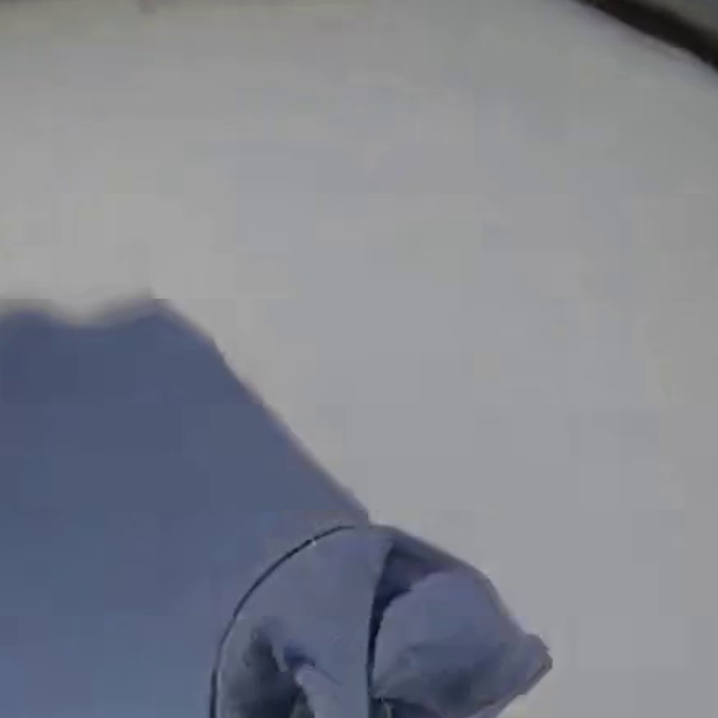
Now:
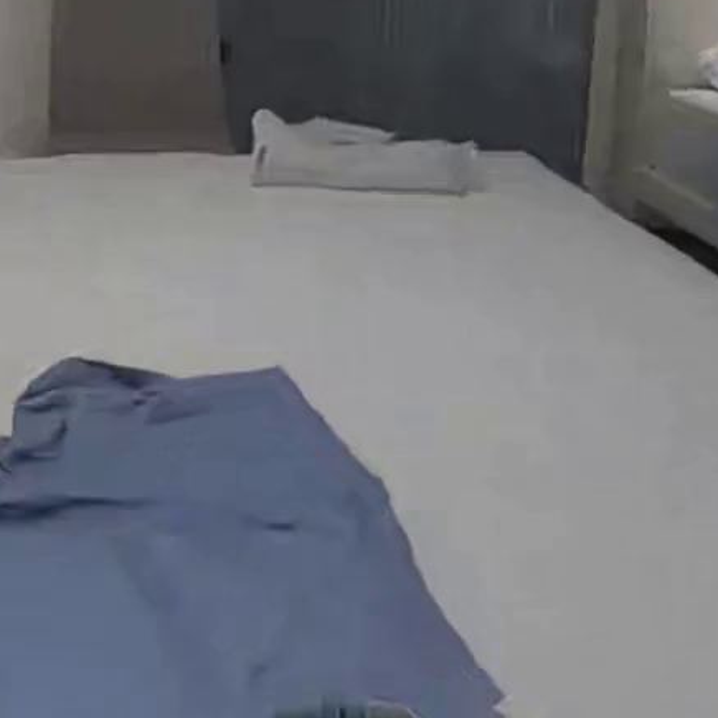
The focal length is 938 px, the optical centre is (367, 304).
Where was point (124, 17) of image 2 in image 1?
out of view
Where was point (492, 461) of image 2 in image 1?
[372, 279]
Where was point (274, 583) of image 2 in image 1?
[119, 457]
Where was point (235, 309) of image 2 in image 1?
[108, 151]
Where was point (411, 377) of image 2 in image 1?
[290, 196]
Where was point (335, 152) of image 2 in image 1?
out of view
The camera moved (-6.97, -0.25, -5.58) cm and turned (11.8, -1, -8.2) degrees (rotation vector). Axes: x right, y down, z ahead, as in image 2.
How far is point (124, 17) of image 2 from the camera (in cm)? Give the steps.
Match in image 1: out of view, so can't triangulate
Estimated depth ≈ 196.5 cm
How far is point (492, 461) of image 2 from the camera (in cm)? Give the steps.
Match in image 1: (372, 279)
Lens distortion: small
With the camera's turn undone = (372, 279) rotated by (-11.8, 1, 8.2) degrees = (378, 476)
Disparity in x = 378 - 492 = -114 px
Pixels from centre = 378 - 367 = 11 px
Depth = (focal length * move right - pixels from centre * move ahead) / disparity = (938 * (-6.97) - 11 * (-5.58)) / (-114) = (-6537.86 - (-61.38)) / (-114) = -6476.48 / (-114) = 56.8 cm
